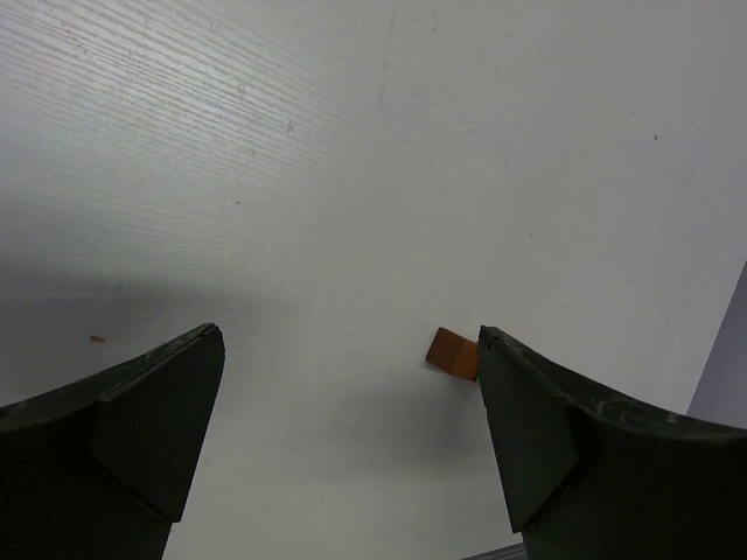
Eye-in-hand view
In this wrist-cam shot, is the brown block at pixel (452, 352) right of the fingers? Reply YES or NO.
YES.

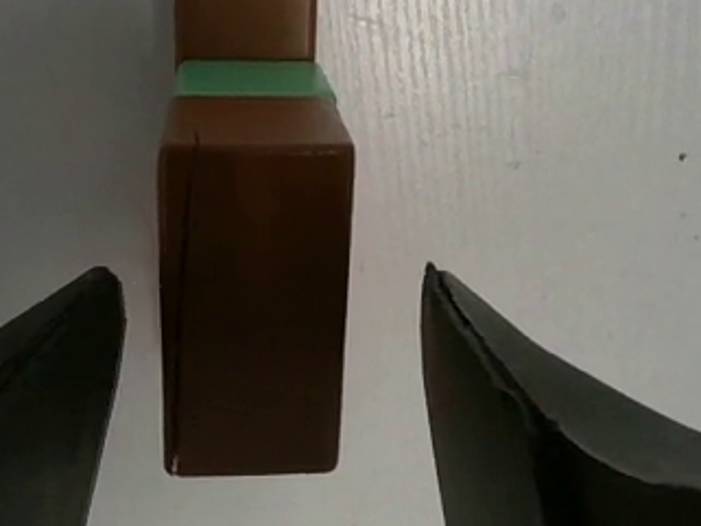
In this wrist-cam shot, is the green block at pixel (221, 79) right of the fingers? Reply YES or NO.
NO.

